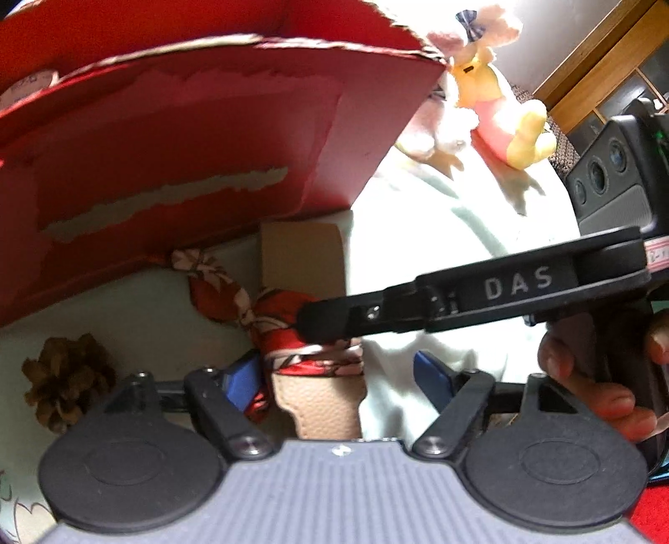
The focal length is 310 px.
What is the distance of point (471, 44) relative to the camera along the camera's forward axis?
0.250m

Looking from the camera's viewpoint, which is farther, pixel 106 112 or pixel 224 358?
pixel 224 358

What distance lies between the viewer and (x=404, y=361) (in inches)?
7.61

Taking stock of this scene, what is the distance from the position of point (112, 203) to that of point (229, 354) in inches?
3.85

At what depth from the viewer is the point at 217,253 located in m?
0.175

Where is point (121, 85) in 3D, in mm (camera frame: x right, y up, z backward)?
(-63, 55, -58)

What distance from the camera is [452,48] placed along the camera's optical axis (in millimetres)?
205

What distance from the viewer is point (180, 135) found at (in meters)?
0.090

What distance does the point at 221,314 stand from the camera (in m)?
0.157

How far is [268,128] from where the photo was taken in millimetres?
111

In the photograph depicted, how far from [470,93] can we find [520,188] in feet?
0.442

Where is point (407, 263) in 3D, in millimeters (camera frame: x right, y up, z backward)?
(45, 11, -223)

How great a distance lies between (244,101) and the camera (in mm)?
92

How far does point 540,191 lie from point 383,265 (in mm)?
313

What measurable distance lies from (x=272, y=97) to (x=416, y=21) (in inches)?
9.23

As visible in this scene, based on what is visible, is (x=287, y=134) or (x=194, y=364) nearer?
(x=287, y=134)

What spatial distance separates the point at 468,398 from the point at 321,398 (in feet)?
0.228

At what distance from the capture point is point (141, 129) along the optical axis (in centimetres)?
7.7

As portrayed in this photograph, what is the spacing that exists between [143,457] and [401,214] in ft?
0.748

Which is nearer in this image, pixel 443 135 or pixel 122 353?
pixel 122 353

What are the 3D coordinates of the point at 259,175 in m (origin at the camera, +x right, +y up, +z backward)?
(-0.040, 0.049, -0.137)

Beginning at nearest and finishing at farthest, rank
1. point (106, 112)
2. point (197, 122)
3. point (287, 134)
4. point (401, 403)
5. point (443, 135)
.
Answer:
point (106, 112) → point (197, 122) → point (287, 134) → point (401, 403) → point (443, 135)

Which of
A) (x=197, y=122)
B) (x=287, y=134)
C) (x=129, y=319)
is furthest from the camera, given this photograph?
(x=129, y=319)
